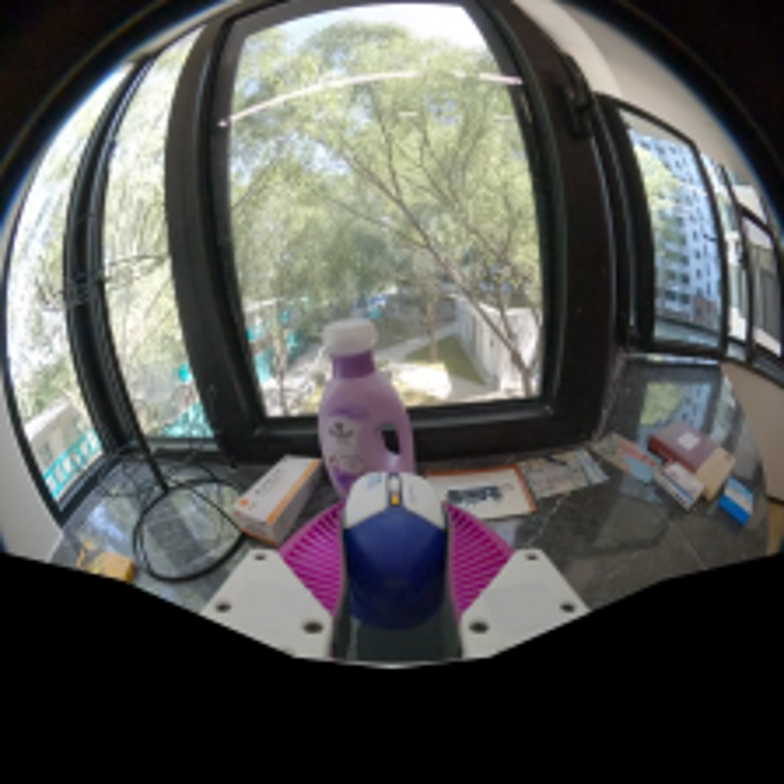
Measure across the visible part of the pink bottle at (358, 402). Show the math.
Actual size ≈ 9.7 cm
Edge pixels: (321, 415), (394, 391)
Size in pixels = √((394 - 321)² + (415 - 391)²) = 77 px
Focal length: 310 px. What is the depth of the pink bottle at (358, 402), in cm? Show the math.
Distance = focal length × actual size / size in pixels = 310 × 9.7 / 77 = 39.1 cm
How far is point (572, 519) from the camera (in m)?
0.35
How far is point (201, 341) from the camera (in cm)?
44.6
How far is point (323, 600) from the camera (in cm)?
7.3
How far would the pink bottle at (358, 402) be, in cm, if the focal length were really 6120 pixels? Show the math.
Distance = focal length × actual size / size in pixels = 6120 × 9.7 / 77 = 771.0 cm
